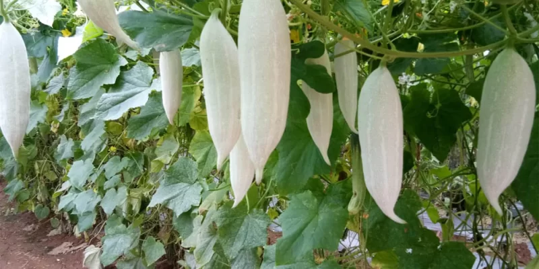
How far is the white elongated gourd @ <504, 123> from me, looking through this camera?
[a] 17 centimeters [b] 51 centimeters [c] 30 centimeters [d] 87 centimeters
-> [d] 87 centimeters
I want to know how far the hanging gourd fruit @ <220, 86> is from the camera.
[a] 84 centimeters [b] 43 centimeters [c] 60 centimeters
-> [a] 84 centimeters
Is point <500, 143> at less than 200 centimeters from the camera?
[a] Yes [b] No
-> [a] Yes
